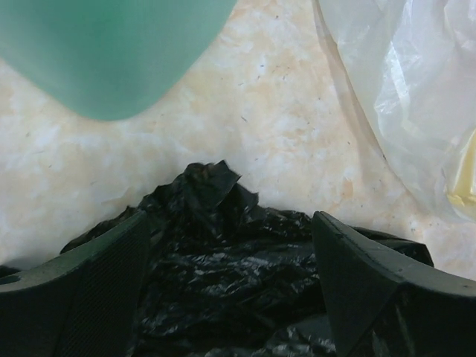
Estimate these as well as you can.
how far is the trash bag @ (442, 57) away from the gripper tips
roughly 26.1 cm
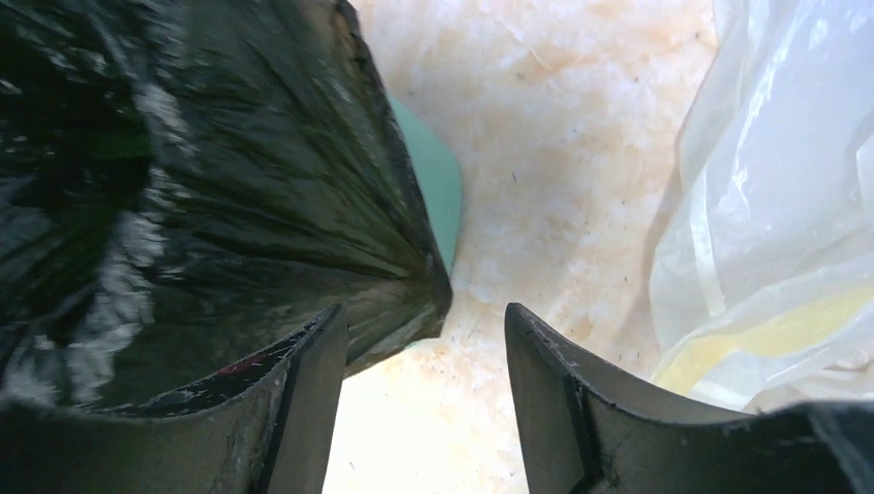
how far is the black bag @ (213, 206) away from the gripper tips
roughly 7.4 cm
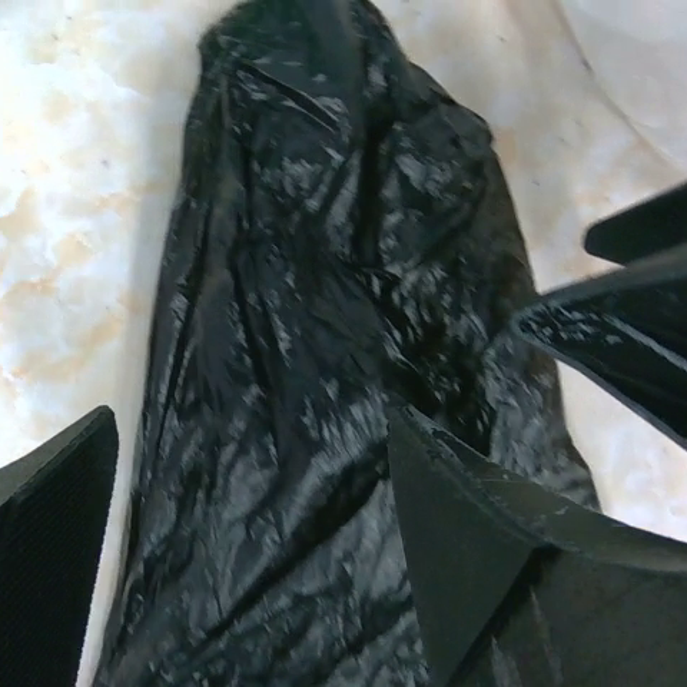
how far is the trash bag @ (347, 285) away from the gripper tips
roughly 8.6 cm
